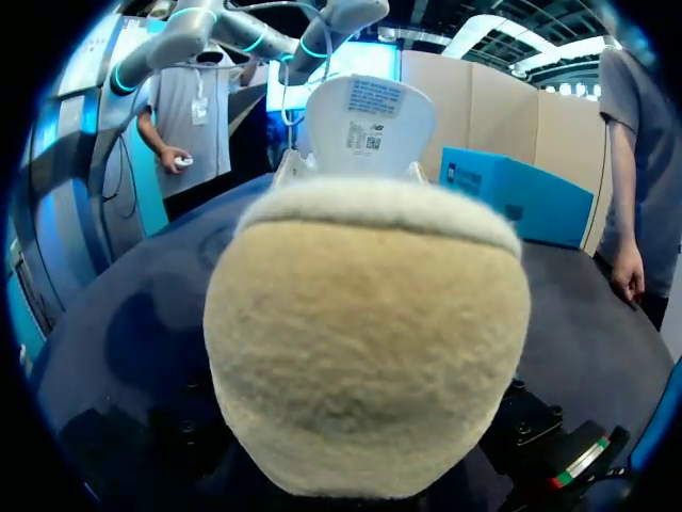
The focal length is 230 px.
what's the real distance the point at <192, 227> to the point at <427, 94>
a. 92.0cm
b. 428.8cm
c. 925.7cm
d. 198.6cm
d.
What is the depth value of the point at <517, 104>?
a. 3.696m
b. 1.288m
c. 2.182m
b.
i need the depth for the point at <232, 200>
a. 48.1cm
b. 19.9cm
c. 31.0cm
a.
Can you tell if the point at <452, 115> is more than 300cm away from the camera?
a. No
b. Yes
a.
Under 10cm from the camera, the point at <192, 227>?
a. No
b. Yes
a.
